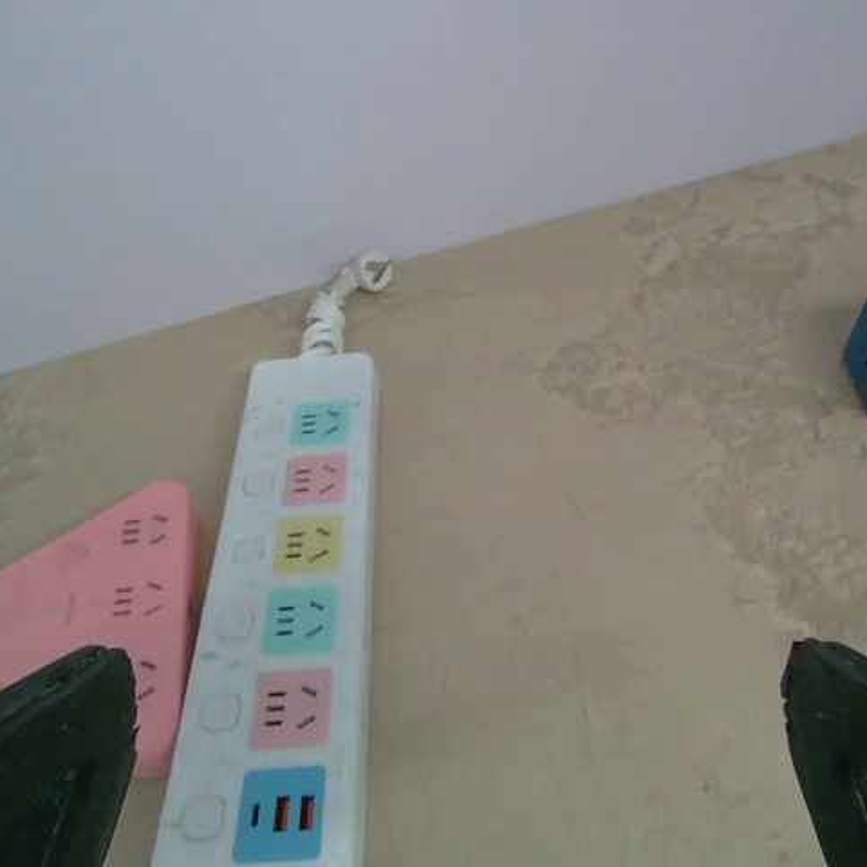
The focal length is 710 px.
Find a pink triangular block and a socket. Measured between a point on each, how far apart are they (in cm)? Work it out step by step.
Pink triangular block: at (111, 586), depth ≈ 34.5 cm
Socket: at (284, 802), depth ≈ 28.0 cm
Difference in the image plane ≈ 12.4 cm
Depth difference = 34.5 − 28.0 = 6.5 cm
Distance = √(difference in the image plane² + depth difference²) = √(12.4² + 6.5²) = 14.0 cm
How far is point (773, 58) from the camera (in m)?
0.56
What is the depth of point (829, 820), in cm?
8.4
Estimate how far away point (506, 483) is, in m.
0.41
